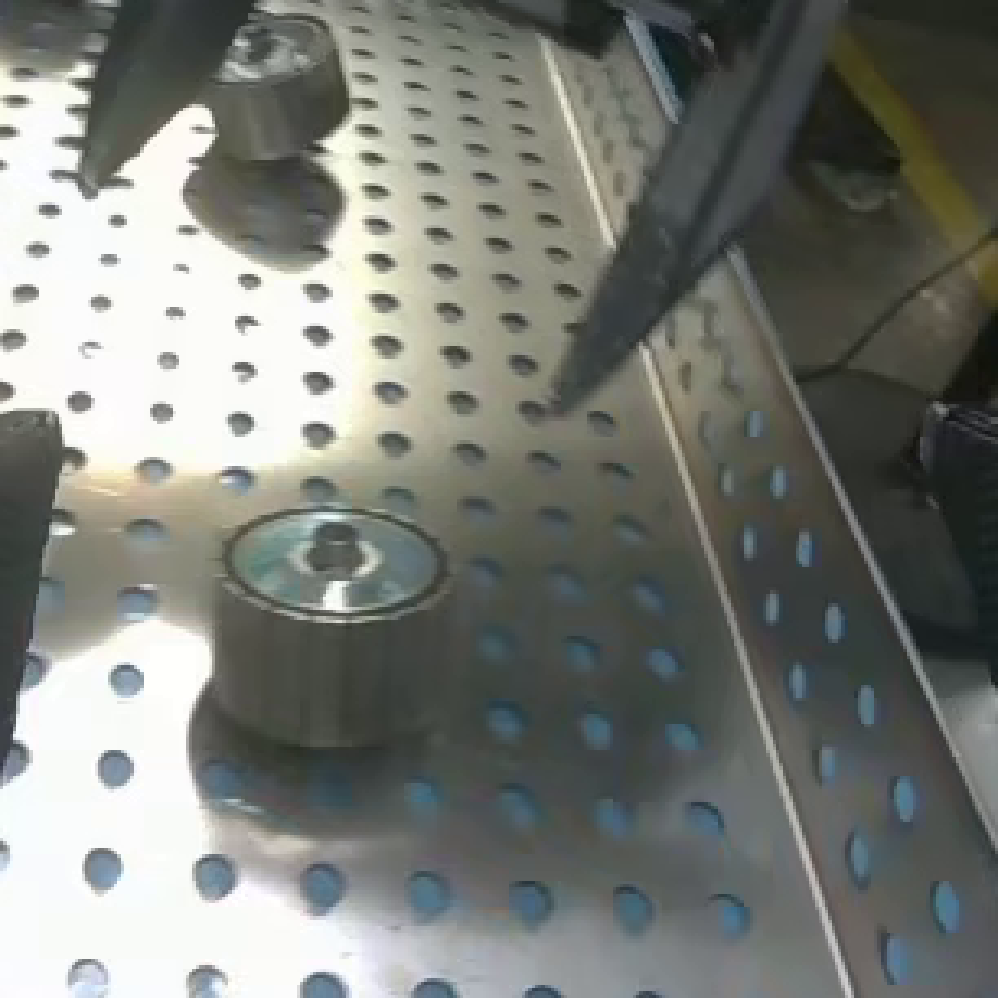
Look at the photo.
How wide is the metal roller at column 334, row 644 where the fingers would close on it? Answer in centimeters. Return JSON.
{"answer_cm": 3.7}
